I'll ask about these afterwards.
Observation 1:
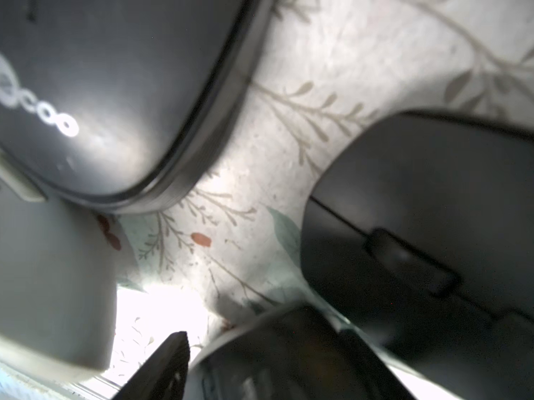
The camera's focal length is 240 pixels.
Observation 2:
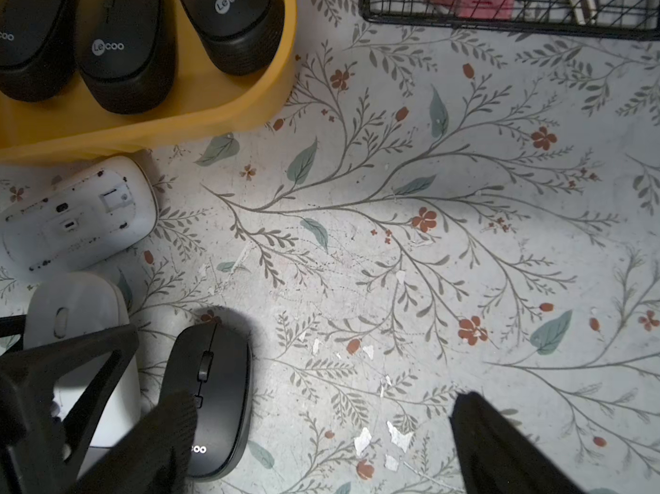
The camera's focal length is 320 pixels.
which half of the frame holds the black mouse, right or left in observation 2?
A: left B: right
A
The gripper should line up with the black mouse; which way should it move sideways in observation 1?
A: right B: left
A
